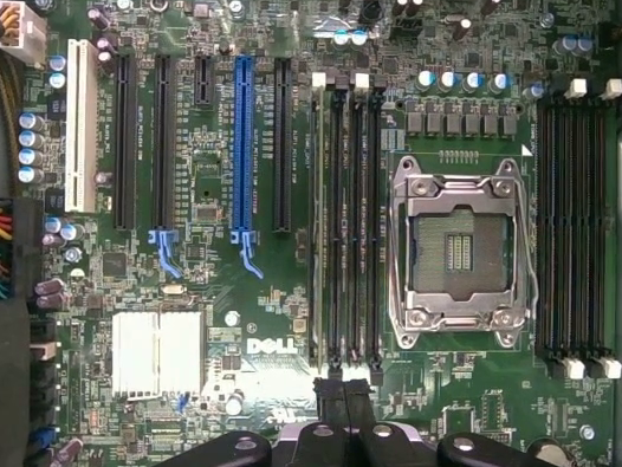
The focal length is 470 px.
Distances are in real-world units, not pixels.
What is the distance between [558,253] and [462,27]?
0.133 m

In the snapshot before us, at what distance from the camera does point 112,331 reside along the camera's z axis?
0.243 meters

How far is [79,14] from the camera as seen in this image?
0.245 m

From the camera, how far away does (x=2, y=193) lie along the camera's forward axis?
237 millimetres

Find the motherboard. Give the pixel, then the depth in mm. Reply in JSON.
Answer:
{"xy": [475, 395], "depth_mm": 256}

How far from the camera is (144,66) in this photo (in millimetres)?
247

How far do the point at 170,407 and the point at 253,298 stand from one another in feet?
0.237

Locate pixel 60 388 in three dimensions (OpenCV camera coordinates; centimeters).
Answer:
(-13.1, 8.2, 24.8)

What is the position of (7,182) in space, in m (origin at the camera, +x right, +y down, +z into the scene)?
(-0.156, -0.026, 0.240)

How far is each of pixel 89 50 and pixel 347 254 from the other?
0.169 meters

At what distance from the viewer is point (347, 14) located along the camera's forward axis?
9.84 inches

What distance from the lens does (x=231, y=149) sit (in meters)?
0.249

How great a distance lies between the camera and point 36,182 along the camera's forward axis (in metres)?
0.244

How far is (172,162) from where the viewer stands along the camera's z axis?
24.7cm

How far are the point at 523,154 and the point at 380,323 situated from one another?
0.123 metres
